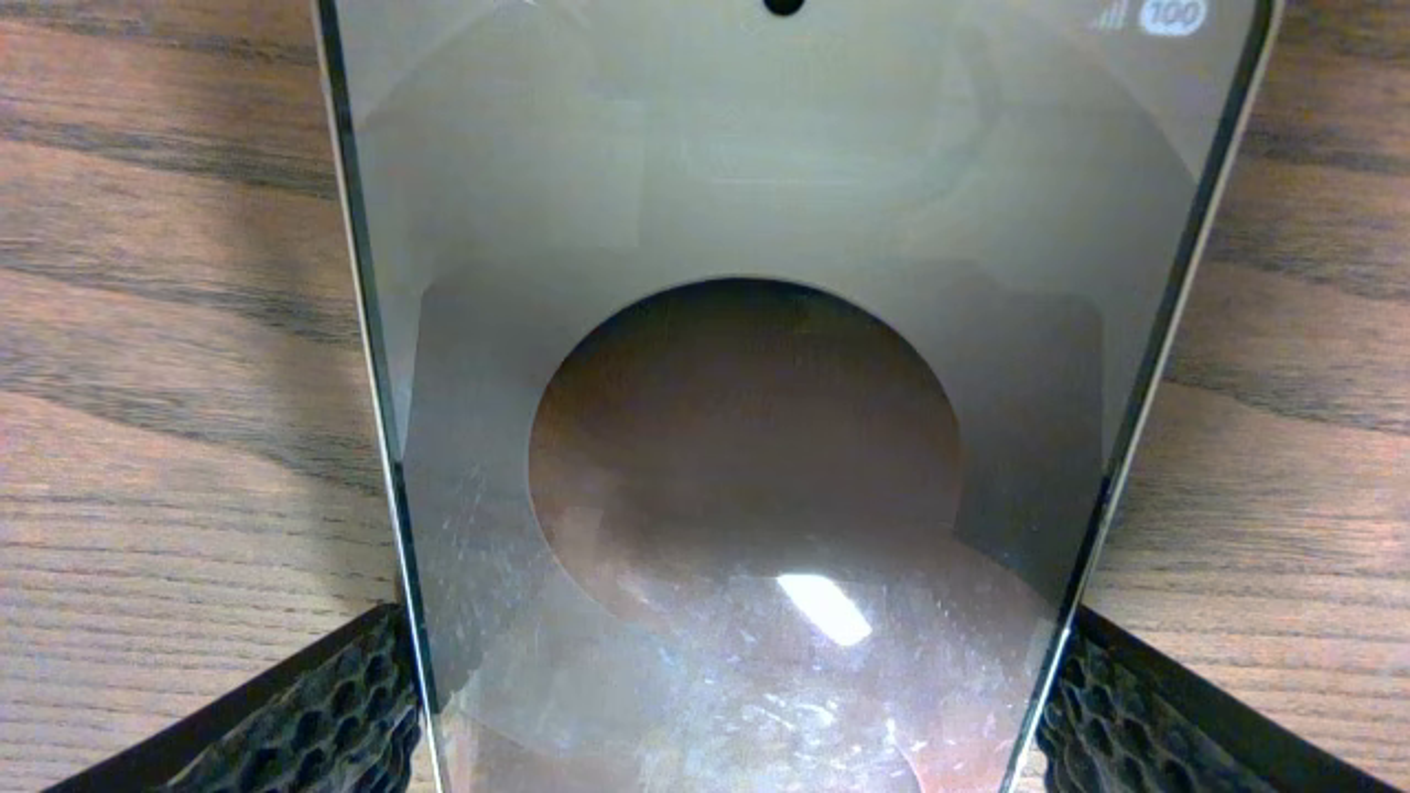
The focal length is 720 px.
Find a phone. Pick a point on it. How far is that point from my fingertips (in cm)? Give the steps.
Where the fingertips would meet: pixel (703, 650), depth ≈ 9.5 cm
Phone: pixel (776, 241), depth ≈ 6.8 cm
Ahead = object depth - fingertip depth = 6.8 - 9.5 = -2.7 cm
Right of the fingertips ≈ 0.7 cm
Down from the fingertips ≈ -4.8 cm
Total distance = sqrt(ahead^2 + right^2 + down^2) = sqrt((-2.7)^2 + 0.7^2 + (-4.8)^2) = 5.6 cm
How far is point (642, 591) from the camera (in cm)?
8.6
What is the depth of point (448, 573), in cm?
8.6
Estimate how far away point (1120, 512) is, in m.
0.088
